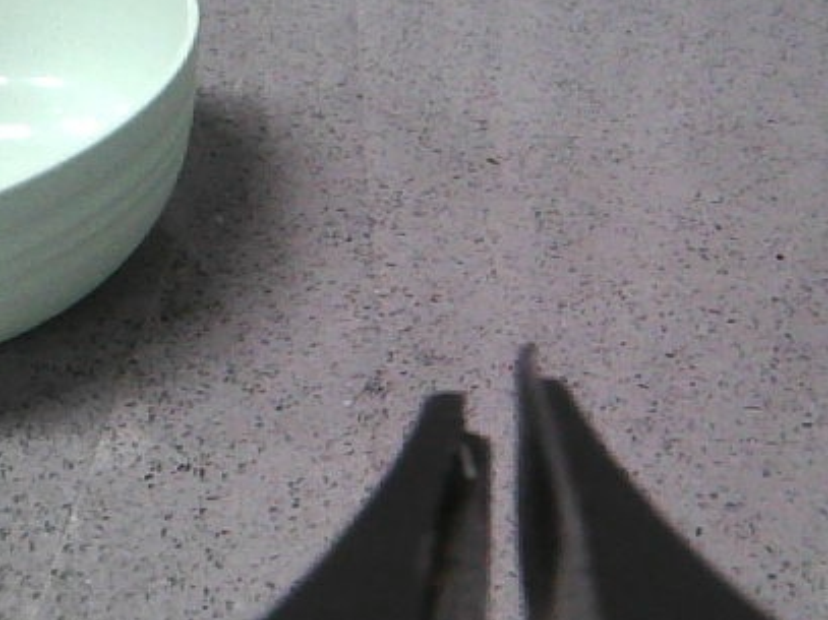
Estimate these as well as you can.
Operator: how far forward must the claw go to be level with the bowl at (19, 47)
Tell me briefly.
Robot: 12.2 in.
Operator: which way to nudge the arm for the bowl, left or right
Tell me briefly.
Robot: Left!
